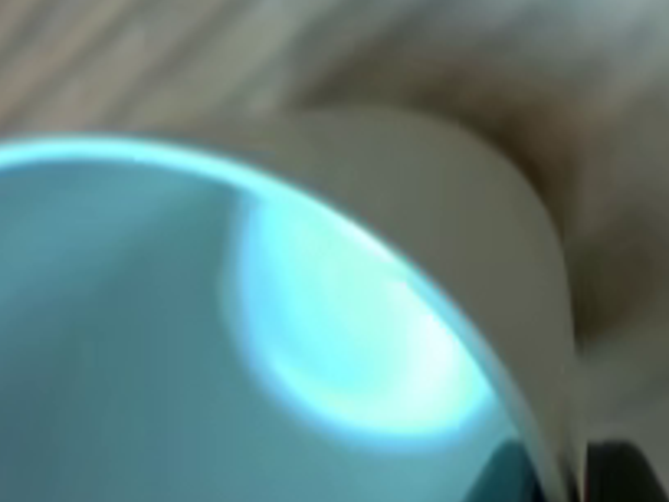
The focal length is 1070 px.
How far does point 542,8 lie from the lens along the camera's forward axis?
16.2 centimetres

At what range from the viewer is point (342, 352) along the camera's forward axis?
0.165m

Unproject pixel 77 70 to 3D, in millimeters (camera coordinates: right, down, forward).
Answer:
(-43, -31, 193)

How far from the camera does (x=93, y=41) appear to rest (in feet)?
0.624

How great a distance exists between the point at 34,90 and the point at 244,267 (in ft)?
0.194

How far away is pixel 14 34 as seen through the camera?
195mm

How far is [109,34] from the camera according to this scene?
18.9cm

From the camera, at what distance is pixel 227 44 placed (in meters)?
0.182

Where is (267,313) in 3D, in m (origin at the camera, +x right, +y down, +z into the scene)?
(-0.009, 0.009, 0.165)

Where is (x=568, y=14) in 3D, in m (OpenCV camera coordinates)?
(0.037, -0.037, 0.161)

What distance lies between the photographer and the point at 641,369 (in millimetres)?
175

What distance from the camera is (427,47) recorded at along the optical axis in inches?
6.72

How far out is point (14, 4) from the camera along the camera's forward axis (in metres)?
0.193

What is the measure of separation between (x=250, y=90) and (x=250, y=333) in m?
0.043

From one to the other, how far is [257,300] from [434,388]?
29 millimetres

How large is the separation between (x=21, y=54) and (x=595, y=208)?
0.336 feet

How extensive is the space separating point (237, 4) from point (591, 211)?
68mm
